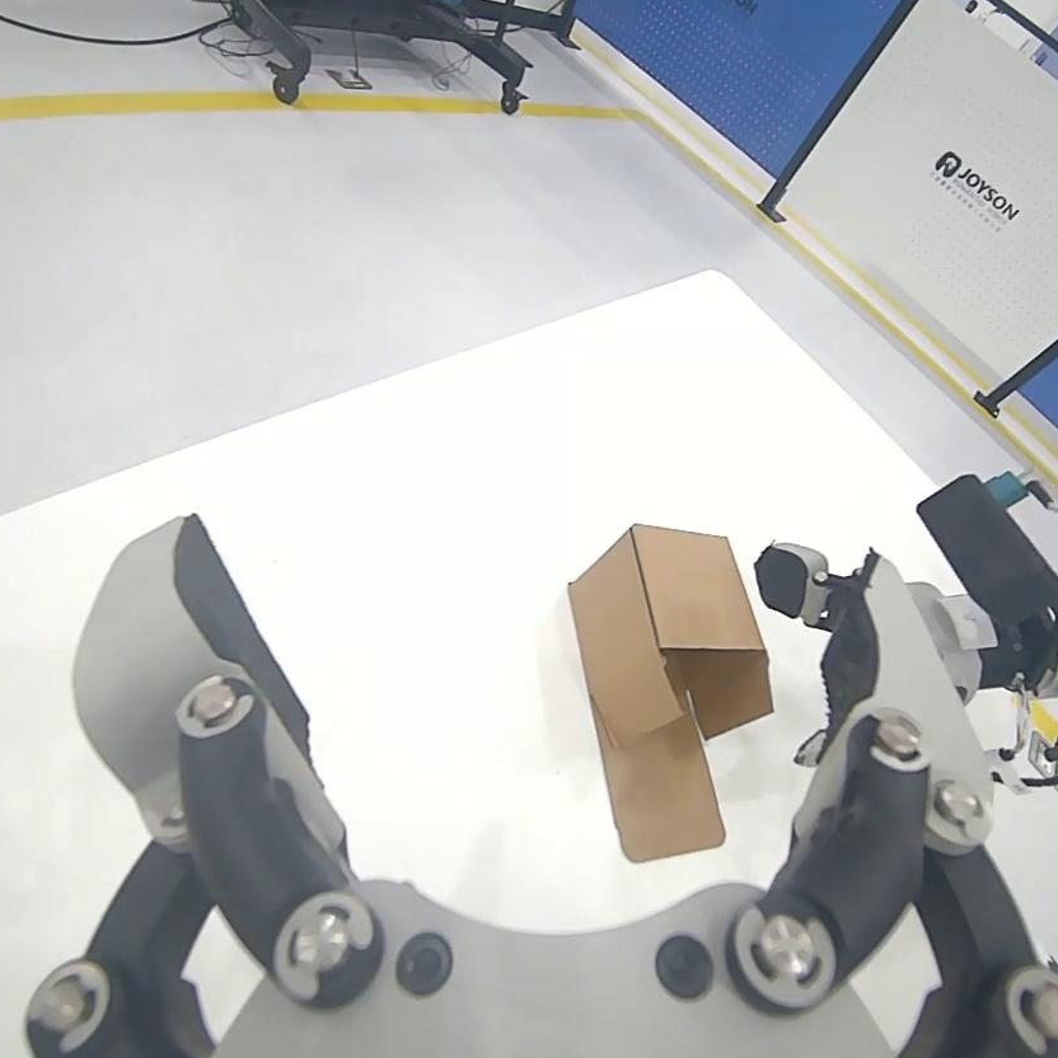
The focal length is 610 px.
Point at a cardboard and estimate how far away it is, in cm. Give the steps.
Location: (673, 597)
Opposite edges: (647, 527), (712, 847)
Apparent span = √((712 − 647)² + (847 − 527)²) = 327 px
Actual span ≈ 20.2 cm
Depth = focal length × actual span / apparent span = 610 × 20.2 / 327 = 37.7 cm
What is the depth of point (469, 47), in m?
2.227
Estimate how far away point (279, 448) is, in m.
0.383
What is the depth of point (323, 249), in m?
1.466
